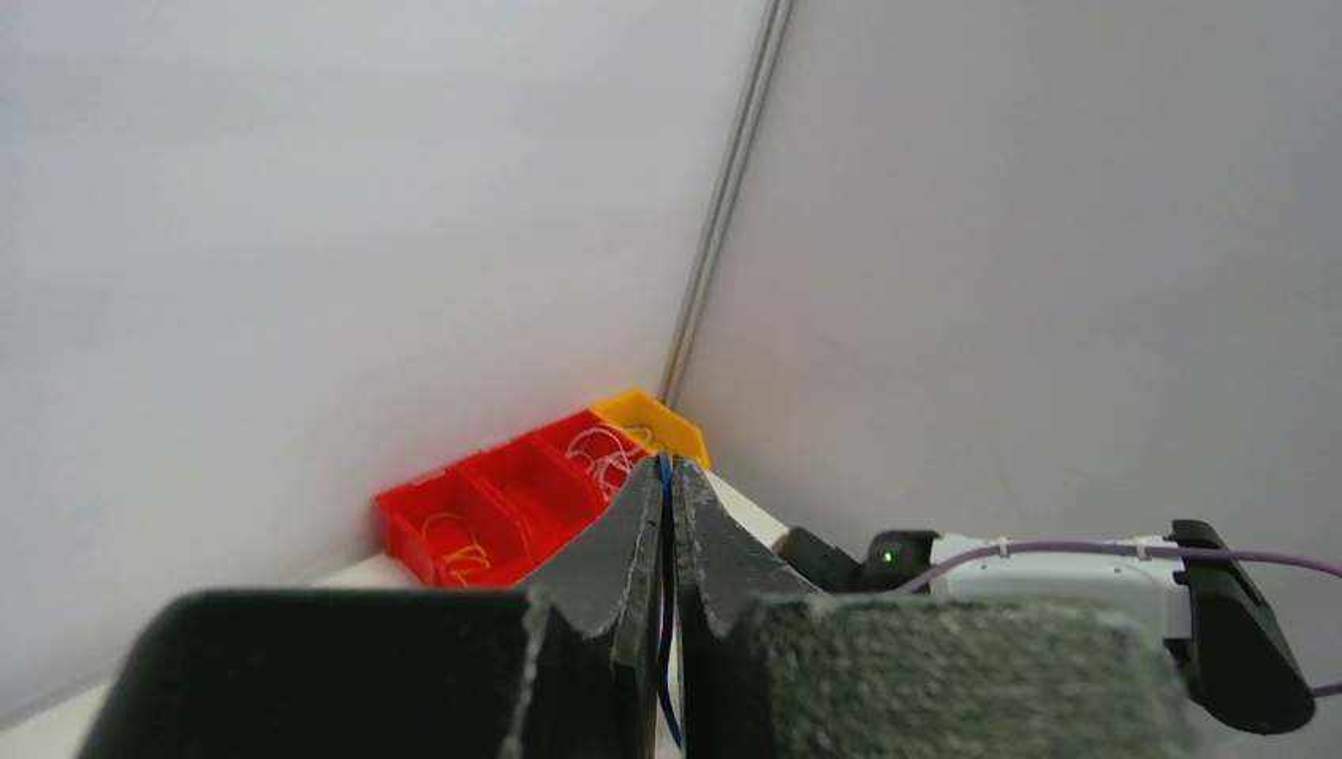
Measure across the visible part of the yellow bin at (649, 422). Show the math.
Actual size ~ 19.4 cm
Opposite edges: (610, 397), (710, 465)
Size in pixels = sqrt((710 - 610)**2 + (465 - 397)**2) = 121 px
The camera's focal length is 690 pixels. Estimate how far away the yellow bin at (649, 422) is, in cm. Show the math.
Depth = focal length * actual size / size in pixels = 690 * 19.4 / 121 = 110.6 cm
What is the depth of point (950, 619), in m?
0.033
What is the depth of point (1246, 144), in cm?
65.9
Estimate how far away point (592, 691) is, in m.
0.050
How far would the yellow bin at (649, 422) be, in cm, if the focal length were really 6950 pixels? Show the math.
Depth = focal length * actual size / size in pixels = 6950 * 19.4 / 121 = 1114.3 cm
